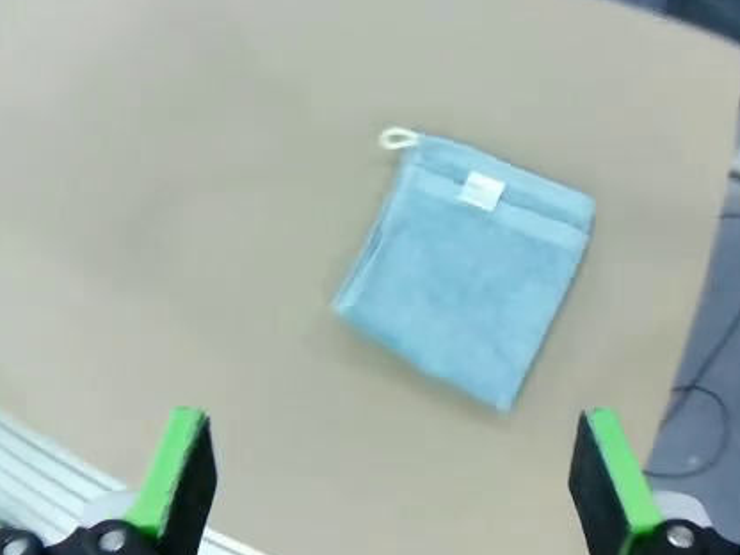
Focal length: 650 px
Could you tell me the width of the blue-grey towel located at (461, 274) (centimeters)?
16.7

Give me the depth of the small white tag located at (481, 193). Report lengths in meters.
0.540

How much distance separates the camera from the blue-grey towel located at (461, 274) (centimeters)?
52.6

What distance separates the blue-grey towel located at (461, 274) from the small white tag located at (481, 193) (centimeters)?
7.2

